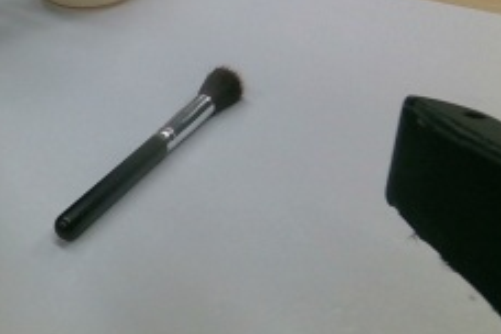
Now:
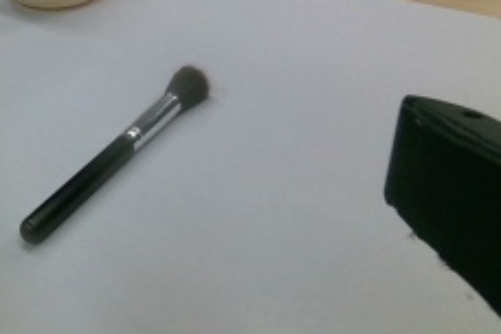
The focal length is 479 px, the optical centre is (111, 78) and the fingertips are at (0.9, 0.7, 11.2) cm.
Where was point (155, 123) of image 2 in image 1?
[189, 123]
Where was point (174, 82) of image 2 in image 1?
[207, 84]
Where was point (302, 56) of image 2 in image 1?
[336, 59]
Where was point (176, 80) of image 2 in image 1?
[210, 81]
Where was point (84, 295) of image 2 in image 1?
[117, 293]
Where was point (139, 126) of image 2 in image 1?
[173, 126]
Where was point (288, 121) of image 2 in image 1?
[323, 125]
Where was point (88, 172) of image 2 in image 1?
[123, 171]
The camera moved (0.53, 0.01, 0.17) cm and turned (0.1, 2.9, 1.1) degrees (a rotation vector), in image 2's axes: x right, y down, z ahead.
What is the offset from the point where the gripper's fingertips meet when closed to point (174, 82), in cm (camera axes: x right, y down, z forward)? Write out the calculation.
Match in image 1: (207, 84)
Lens distortion: small
With the camera's turn undone = (207, 84) rotated by (-0.1, -2.9, -1.1) degrees = (182, 83)
Shift in x = 182 − 174 = 8 px, too small to triangulate
Estimated depth ≈ 29.0 cm
Right of the camera = (x − centre x) × depth ÷ focal length = (174 − 111) × 29.0 ÷ 479 = 3.8 cm
Down from the camera = (y − centre y) × depth ÷ focal length = (82 − 78) × 29.0 ÷ 479 = 0.2 cm
From the fingertips = (right, down, depth) − fingertips = (3.8, 0.2, 29.0) − (0.9, 0.7, 11.2) = (2.9, -0.5, 17.8) cm
Between the fingers? no
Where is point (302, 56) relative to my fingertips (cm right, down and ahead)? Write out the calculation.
Match in image 1: (336, 59)
Lens distortion: small
With the camera's turn undone = (336, 59) rotated by (-0.1, -2.9, -1.1) degrees = (307, 56)
Shift in x = 307 − 302 = 5 px, too small to triangulate
Estimated depth ≈ 33.2 cm
Right of the camera = (x − centre x) × depth ÷ focal length = (302 − 111) × 33.2 ÷ 479 = 13.2 cm
Down from the camera = (y − centre y) × depth ÷ focal length = (56 − 78) × 33.2 ÷ 479 = -1.5 cm
From the fingertips = (right, down, depth) − fingertips = (13.2, -1.5, 33.2) − (0.9, 0.7, 11.2) = (12.3, -2.2, 22.0) cm
Between the fingers? no
